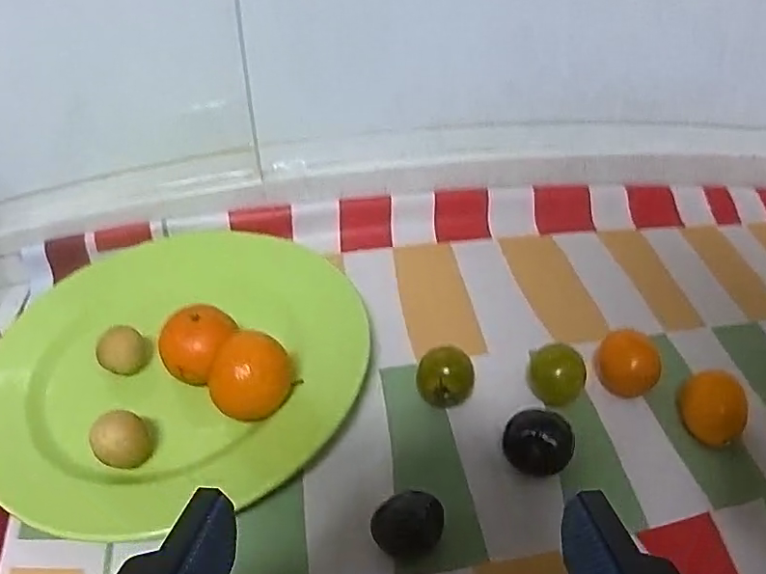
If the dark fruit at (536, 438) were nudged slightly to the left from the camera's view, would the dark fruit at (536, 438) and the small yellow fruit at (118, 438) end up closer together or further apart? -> Closer together
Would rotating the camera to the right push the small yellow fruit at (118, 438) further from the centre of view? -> Yes
